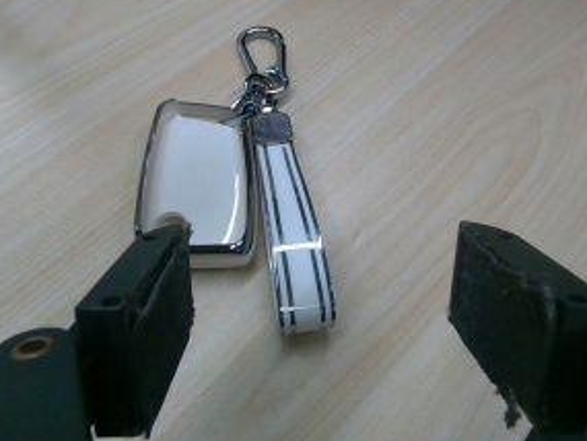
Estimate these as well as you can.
the spot at (305, 252) z-depth: 13.8 cm
the key fob at (194, 190) depth (from camera): 15.7 cm
the key fob at (194, 190) / the spot at (305, 252) distance: 4.7 cm
lens-to-spot at (190, 361) distance: 14.0 cm
the spot at (126, 322)/the spot at (194, 81) farther from lens: The spot at (194, 81)
sensor-to-spot at (542, 99) distance: 20.3 cm
lens-to-spot at (309, 149) distance: 18.3 cm
real distance the spot at (126, 322) to the spot at (192, 62): 16.4 cm
